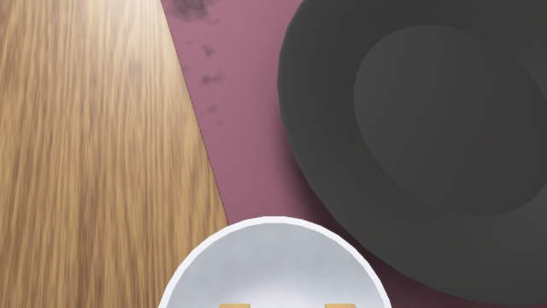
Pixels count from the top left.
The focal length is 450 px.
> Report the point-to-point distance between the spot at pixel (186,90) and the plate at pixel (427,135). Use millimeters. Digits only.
145
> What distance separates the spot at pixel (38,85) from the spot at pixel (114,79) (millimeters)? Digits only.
40
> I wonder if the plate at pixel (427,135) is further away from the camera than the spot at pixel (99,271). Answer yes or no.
yes
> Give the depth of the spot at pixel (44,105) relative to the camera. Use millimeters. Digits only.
248
